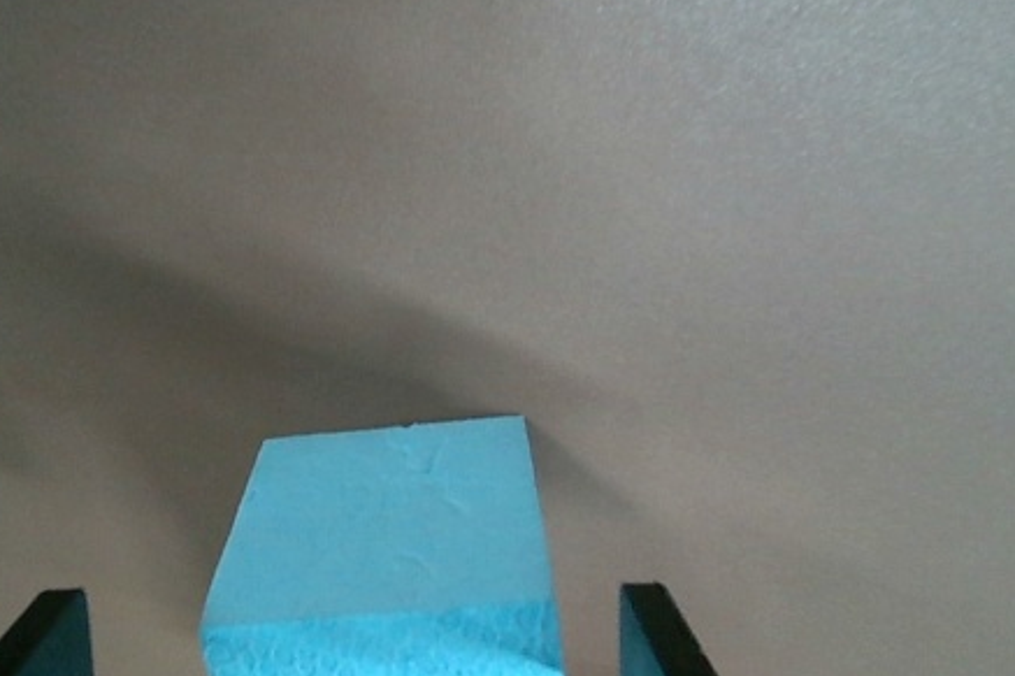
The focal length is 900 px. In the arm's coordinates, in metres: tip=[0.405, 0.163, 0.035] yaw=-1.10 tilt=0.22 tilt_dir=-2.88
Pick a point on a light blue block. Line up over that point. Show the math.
Light blue block: at (382, 628)
Spot straight below the gripper: (357, 598)
Gap right in the picture ≈ 0.006 m
Gap up in the picture ≈ 0.012 m (as if seen from straight overhead; perspective puts the point's pixel below the landing spot)
Picture right, in the arm's axes = (cos(yaw), sin(yaw)) = (cos(-1.10), sin(-1.10)) = (0.454, -0.891)
Picture up, in the arm's axes = (-sin(yaw), cos(yaw)) = (0.891, 0.454)
Move = gap right · picture right + gap up · picture up = 0.006 · (0.454, -0.891) + 0.012 · (0.891, 0.454) = (0.013, 0.000) m
New position = tip + move = (0.405, 0.163) + (0.013, 0.000) = (0.418, 0.163) m
Length of the move = √(0.013² + 0.000²) = 0.013 m
Lined up before the move (within 0.02 m)? 0.013 < 0.02, so yes
